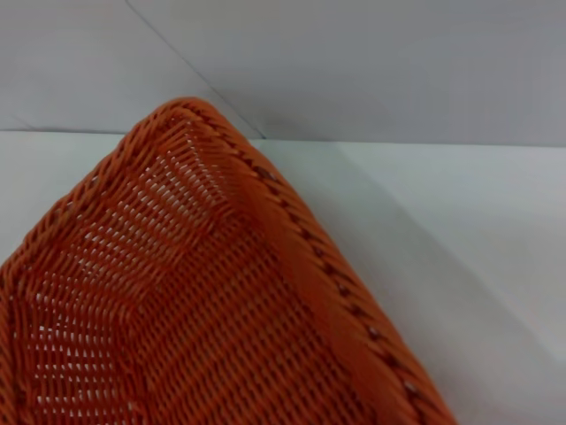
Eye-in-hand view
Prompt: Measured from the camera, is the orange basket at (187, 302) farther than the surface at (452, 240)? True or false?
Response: true

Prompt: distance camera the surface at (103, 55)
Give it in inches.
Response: Maybe 15.8 in.

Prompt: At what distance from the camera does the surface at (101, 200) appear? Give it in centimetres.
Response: Approximately 35.7 cm.

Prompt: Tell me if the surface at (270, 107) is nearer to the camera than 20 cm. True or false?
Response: false

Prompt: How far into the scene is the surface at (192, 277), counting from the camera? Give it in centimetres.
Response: Roughly 38.4 cm from the viewpoint.

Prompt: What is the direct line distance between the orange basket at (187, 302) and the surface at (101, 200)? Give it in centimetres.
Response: I'd say 9.0 cm.

